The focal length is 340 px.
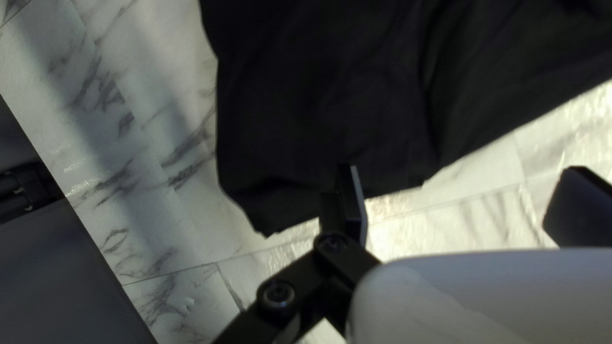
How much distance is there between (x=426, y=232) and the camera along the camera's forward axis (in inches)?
11.62

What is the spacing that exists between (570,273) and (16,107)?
503mm

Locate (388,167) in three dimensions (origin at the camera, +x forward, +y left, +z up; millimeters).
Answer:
(257, -59, 10)

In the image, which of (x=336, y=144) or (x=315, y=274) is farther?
(x=336, y=144)

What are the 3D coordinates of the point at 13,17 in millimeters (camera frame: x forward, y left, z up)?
(345, 290, 162)

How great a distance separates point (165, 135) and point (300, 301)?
29.3 centimetres

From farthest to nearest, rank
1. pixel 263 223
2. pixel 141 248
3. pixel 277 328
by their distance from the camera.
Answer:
pixel 141 248 → pixel 263 223 → pixel 277 328

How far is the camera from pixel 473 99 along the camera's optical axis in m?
0.231

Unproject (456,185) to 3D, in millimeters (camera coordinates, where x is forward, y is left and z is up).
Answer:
(274, -116, -3)

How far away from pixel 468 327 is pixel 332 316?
0.052 meters

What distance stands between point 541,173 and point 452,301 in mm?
231

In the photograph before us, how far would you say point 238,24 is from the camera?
0.863 feet

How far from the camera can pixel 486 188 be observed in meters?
0.268

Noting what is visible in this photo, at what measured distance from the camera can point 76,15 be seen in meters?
0.324

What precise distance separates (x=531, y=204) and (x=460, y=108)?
0.098 meters

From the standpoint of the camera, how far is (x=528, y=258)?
81mm

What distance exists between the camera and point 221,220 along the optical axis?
0.358 metres

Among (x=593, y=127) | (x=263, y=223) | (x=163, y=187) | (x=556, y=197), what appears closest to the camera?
(x=556, y=197)

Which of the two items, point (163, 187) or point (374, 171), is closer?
point (374, 171)

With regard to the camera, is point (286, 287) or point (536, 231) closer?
point (286, 287)

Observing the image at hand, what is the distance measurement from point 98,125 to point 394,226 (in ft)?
1.027

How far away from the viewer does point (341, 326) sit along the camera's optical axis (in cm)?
10.7

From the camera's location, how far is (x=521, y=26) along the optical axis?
0.220 m
